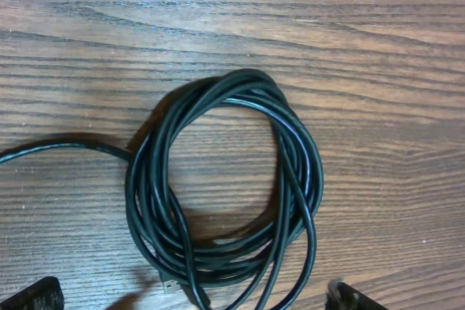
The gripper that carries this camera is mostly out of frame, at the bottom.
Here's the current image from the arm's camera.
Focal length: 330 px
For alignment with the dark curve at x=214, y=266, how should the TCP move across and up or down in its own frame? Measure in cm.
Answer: It's 1.0 centimeters right and 4.9 centimeters down in the gripper's frame.
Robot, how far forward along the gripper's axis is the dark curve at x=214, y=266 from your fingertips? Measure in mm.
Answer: Close to 70 millimeters.
